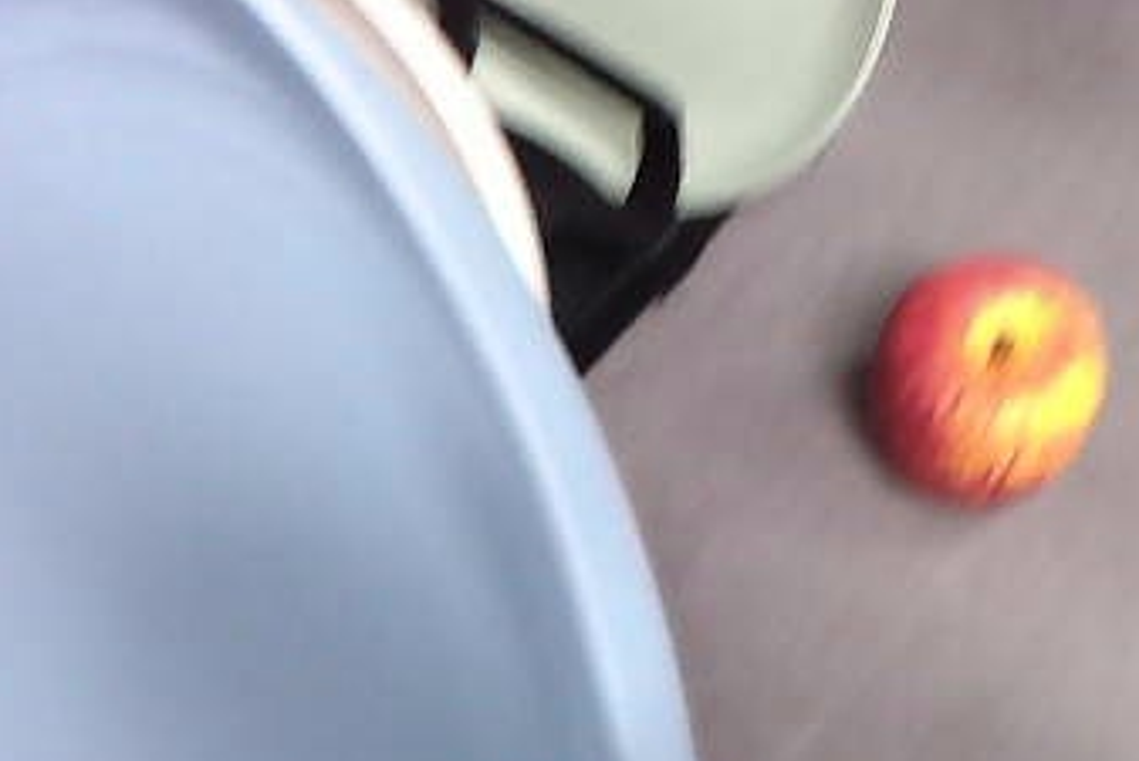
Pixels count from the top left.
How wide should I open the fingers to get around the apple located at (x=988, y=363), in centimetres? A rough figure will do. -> Around 7 centimetres, I'd say.
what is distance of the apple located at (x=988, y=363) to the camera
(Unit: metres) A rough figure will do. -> Close to 0.47 metres.
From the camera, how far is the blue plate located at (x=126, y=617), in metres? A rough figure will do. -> Maybe 0.18 metres.
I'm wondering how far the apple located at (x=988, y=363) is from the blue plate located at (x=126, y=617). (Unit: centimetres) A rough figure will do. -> About 33 centimetres, straight-line.
